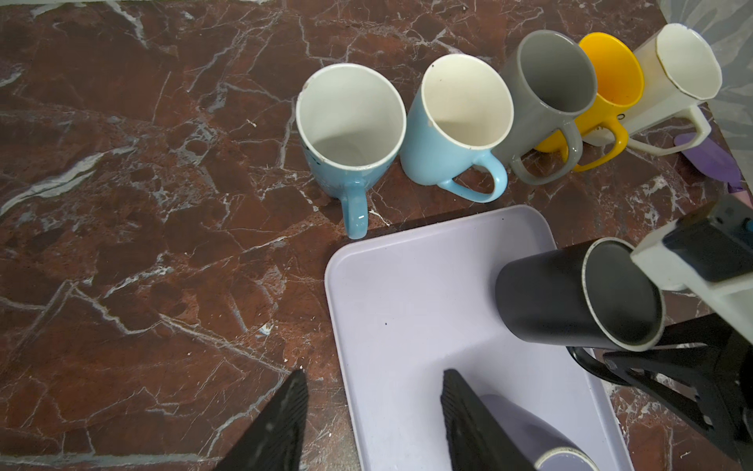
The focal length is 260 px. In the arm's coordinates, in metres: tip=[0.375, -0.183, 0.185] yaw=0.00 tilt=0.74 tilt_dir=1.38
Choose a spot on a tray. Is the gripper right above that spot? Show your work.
Tray: at (409, 283)
Going straight down, the gripper lands at: (341, 339)
Offset right in the image ≈ 0.069 m
Offset up in the image ≈ 0.051 m
Image right, in the arm's axes = (cos(yaw), sin(yaw)) = (cos(0.00), sin(0.00)) = (1.000, 0.000)
Image up, in the arm's axes = (-sin(yaw), cos(yaw)) = (0.000, 1.000)
Move = offset right × image right + offset up × image up = 0.069 × (1.000, 0.000) + 0.051 × (0.000, 1.000) = (0.069, 0.051) m
New position = tip + move = (0.375, -0.183) + (0.069, 0.051) = (0.444, -0.132) m
Length of the move = √(0.069² + 0.051²) = 0.086 m
Lined up (within 0.02 m)? 0.086 ≥ 0.02, so no
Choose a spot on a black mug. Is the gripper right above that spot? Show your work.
Black mug: at (576, 296)
Going straight down, the gripper lands at: (341, 339)
Offset right in the image ≈ 0.167 m
Offset up in the image ≈ 0.034 m
Image right, in the arm's axes = (cos(yaw), sin(yaw)) = (cos(0.00), sin(0.00)) = (1.000, 0.000)
Image up, in the arm's axes = (-sin(yaw), cos(yaw)) = (0.000, 1.000)
Move = offset right × image right + offset up × image up = 0.167 × (1.000, 0.000) + 0.034 × (0.000, 1.000) = (0.167, 0.034) m
New position = tip + move = (0.375, -0.183) + (0.167, 0.034) = (0.542, -0.149) m
Length of the move = √(0.167² + 0.034²) = 0.170 m
Lined up (within 0.02 m)? 0.170 ≥ 0.02, so no
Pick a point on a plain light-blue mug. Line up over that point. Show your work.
Plain light-blue mug: at (461, 108)
Going straight down, the gripper lands at: (341, 339)
Offset right in the image ≈ 0.111 m
Offset up in the image ≈ 0.212 m
Image right, in the arm's axes = (cos(yaw), sin(yaw)) = (cos(0.00), sin(0.00)) = (1.000, 0.000)
Image up, in the arm's axes = (-sin(yaw), cos(yaw)) = (0.000, 1.000)
Move = offset right × image right + offset up × image up = 0.111 × (1.000, 0.000) + 0.212 × (0.000, 1.000) = (0.111, 0.212) m
New position = tip + move = (0.375, -0.183) + (0.111, 0.212) = (0.486, 0.029) m
Length of the move = √(0.111² + 0.212²) = 0.239 m
Lined up before the move (within 0.02 m)? 0.239 ≥ 0.02, so no
